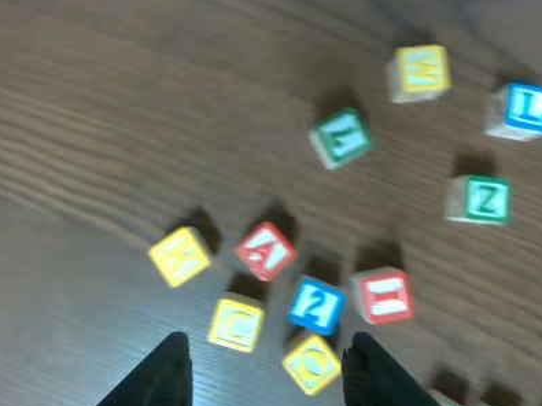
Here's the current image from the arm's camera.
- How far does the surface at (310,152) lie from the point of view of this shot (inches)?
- I'd estimate 13.0 in.
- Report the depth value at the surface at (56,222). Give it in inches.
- Roughly 12.9 in.
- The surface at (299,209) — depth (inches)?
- It's roughly 13.0 in from the lens.
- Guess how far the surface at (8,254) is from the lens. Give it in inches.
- About 12.8 in from the camera.
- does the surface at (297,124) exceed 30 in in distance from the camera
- No
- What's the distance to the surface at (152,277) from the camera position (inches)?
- About 12.8 in.
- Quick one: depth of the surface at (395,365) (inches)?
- The depth is 3.0 in.
